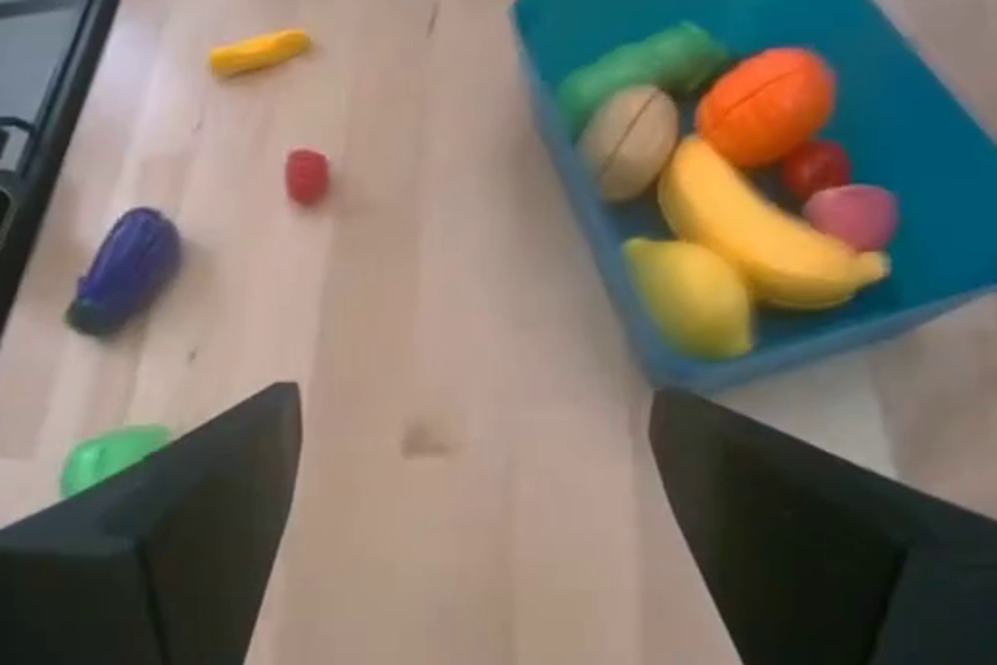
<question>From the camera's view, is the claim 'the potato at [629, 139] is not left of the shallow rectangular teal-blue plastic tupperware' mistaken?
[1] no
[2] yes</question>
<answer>[2] yes</answer>
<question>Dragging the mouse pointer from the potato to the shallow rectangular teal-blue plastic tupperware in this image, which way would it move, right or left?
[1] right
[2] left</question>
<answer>[1] right</answer>
